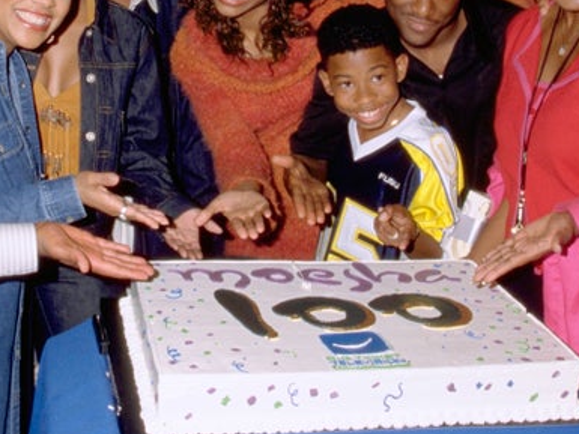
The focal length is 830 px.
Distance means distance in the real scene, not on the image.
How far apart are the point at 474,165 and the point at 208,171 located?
2.80 feet

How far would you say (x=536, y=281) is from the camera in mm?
2384

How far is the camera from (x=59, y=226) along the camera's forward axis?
69.6 inches

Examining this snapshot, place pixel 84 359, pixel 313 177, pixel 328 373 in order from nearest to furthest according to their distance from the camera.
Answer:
1. pixel 328 373
2. pixel 84 359
3. pixel 313 177

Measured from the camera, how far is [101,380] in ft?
5.57

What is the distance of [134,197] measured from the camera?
2561mm

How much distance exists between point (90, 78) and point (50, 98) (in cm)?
13

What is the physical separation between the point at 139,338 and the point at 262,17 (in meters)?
1.40

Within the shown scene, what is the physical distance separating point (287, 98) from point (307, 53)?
164 mm

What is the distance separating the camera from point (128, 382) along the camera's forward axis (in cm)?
161

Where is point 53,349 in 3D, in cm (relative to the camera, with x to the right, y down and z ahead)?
(-55, 31, 195)

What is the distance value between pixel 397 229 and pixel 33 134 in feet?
3.26

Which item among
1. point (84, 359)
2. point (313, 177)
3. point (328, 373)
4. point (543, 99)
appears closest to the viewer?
point (328, 373)

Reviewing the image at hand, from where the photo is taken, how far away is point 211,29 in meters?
2.74

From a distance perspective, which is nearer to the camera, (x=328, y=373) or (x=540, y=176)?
(x=328, y=373)

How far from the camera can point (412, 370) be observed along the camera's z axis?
1.51 m

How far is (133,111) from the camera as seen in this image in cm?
256

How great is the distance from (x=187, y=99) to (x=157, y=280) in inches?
40.0

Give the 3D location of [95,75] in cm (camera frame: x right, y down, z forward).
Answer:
(-58, -42, 244)

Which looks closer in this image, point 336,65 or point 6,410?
point 6,410

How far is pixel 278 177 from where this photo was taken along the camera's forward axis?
269cm

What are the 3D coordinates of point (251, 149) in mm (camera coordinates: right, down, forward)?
(-122, -218, 2671)
